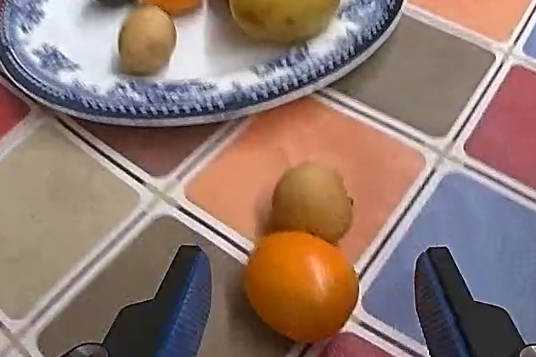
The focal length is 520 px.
Input: If the camera swivels sideways, in which direction, right or left, does the plate at (52, 38) get centred before it is lost?
Output: left
Input: Bucketing x into two bins where bin 0 is the left half, which does the part of the plate at (52, 38) fall in, column 0 or column 1?
Output: column 0
